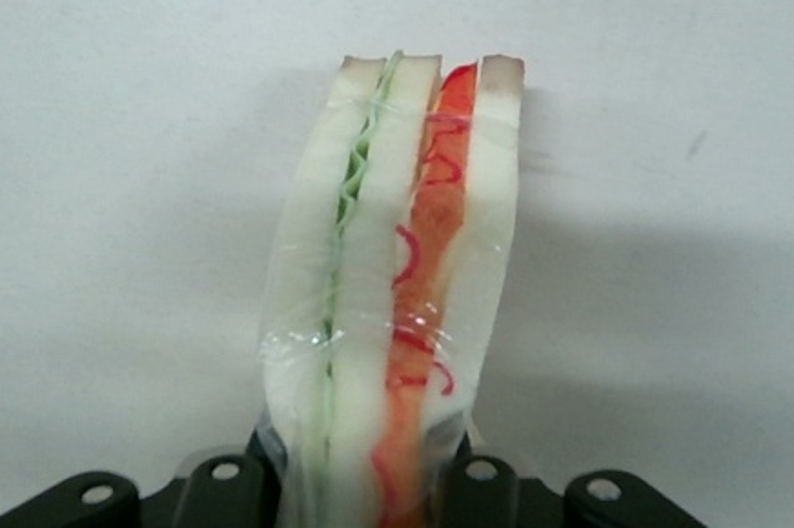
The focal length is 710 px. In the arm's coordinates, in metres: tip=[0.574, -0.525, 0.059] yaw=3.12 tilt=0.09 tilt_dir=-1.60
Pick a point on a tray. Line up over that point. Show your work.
Tray: pixel (75, 201)
Spot straight below the gripper: (371, 415)
Offset right in the picture: about -0.094 m
Offset up in the picture: about 0.045 m
Picture right, in the arm's axes = (cos(yaw), sin(yaw)) = (cos(3.12), sin(3.12)) = (-1.000, 0.022)
Picture up, in the arm's axes = (-sin(yaw), cos(yaw)) = (-0.022, -1.000)
Move = offset right * picture right + offset up * picture up = -0.094 * (-1.000, 0.022) + 0.045 * (-0.022, -1.000) = (0.093, -0.047) m
Goal = tip + move = (0.574, -0.525) + (0.093, -0.047) = (0.667, -0.572) m
Distance to move = sqrt(0.093^2 + (-0.047)^2) = 0.104 m
Lined up before the move (within 0.02 m)? 0.104 >= 0.02, so no
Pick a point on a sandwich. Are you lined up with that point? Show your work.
Sandwich: pixel (392, 272)
Spot straight below the gripper: (371, 415)
Offset right in the picture: about 0.006 m
Offset up in the picture: about 0.039 m
Picture right, in the arm's axes = (cos(yaw), sin(yaw)) = (cos(3.12), sin(3.12)) = (-1.000, 0.022)
Picture up, in the arm's axes = (-sin(yaw), cos(yaw)) = (-0.022, -1.000)
Move = offset right * picture right + offset up * picture up = 0.006 * (-1.000, 0.022) + 0.039 * (-0.022, -1.000) = (-0.007, -0.039) m
Goal = tip + move = (0.574, -0.525) + (-0.007, -0.039) = (0.567, -0.564) m
Distance to move = sqrt((-0.007)^2 + (-0.039)^2) = 0.040 m
Lined up (within 0.02 m)? 0.040 >= 0.02, so no
